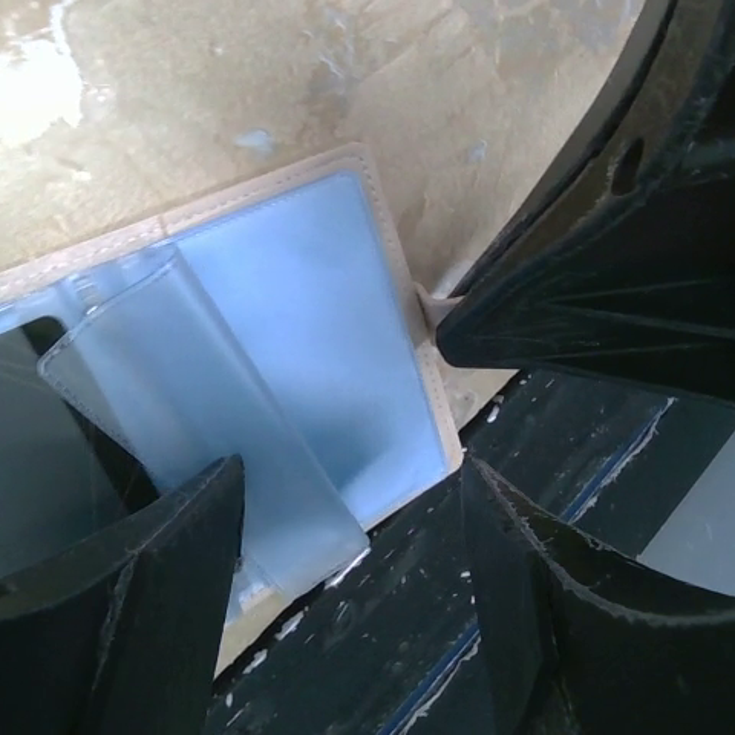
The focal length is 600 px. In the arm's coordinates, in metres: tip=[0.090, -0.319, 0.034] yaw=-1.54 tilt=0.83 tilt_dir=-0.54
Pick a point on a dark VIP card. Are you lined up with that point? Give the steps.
Dark VIP card: pixel (0, 475)
Going straight down, the gripper lands at: (317, 451)
Offset right in the image ≈ -0.074 m
Offset up in the image ≈ 0.007 m, ignoring height (the point only appears below the landing spot because of the viewpoint)
Image right, in the arm's axes = (cos(yaw), sin(yaw)) = (cos(-1.54), sin(-1.54)) = (0.031, -1.000)
Image up, in the arm's axes = (-sin(yaw), cos(yaw)) = (1.000, 0.031)
Move = offset right * image right + offset up * image up = -0.074 * (0.031, -1.000) + 0.007 * (1.000, 0.031) = (0.005, 0.074) m
Target = tip + move = (0.090, -0.319) + (0.005, 0.074) = (0.095, -0.245) m
Length of the move = sqrt(0.005^2 + 0.074^2) = 0.074 m
Lined up (within 0.02 m)? 0.074 >= 0.02, so no
